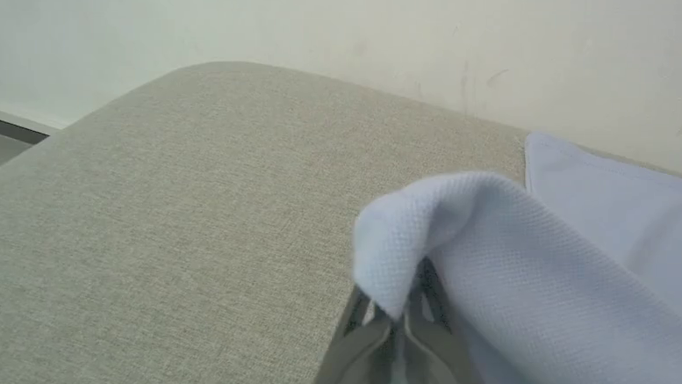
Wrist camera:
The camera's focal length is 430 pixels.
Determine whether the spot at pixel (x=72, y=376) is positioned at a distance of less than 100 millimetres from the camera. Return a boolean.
False
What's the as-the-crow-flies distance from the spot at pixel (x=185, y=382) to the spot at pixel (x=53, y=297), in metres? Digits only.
0.089
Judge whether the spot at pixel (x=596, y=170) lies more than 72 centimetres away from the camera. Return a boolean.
False
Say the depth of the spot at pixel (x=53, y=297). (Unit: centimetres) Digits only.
23.2
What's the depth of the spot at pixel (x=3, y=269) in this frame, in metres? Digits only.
0.248
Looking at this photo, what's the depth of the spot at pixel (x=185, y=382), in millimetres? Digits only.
192
